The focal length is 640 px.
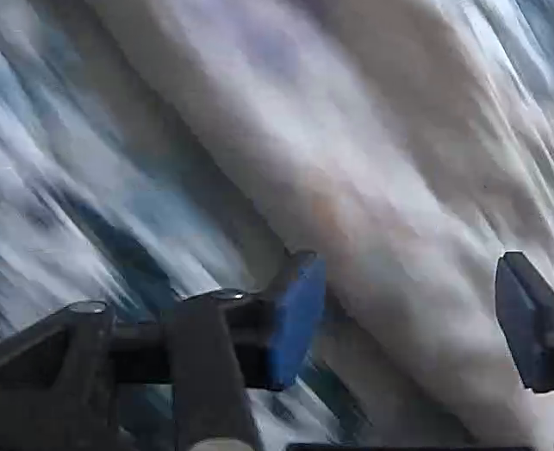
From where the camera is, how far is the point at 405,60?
0.644 feet

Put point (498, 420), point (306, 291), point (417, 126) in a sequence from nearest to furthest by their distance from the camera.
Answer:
point (306, 291), point (498, 420), point (417, 126)

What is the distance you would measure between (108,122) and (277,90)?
0.159 feet

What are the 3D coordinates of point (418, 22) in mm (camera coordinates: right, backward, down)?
(45, -197, -65)

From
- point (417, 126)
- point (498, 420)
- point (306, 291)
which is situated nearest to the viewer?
point (306, 291)

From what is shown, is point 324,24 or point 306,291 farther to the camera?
point 324,24

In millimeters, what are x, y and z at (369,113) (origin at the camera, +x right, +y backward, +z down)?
(27, -188, -33)

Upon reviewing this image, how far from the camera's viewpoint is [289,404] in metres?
0.169

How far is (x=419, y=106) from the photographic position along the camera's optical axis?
0.632 feet

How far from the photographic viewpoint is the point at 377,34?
19.7cm

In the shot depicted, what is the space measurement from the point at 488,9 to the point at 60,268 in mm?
238

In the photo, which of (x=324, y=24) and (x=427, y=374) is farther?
(x=324, y=24)

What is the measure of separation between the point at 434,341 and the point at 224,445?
10.8 cm

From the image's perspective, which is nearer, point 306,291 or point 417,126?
point 306,291

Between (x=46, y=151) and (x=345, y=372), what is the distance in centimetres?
9.9

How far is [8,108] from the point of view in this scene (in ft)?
0.513

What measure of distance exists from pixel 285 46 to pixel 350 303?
78mm

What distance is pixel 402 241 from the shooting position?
0.170 meters

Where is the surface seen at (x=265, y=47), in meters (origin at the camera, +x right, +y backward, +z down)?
(-0.004, -0.185, -0.052)

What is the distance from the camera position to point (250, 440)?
69 millimetres

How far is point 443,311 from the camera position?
0.167 metres

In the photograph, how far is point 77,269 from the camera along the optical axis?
6.05 inches

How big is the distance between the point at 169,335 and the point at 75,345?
0.014 meters
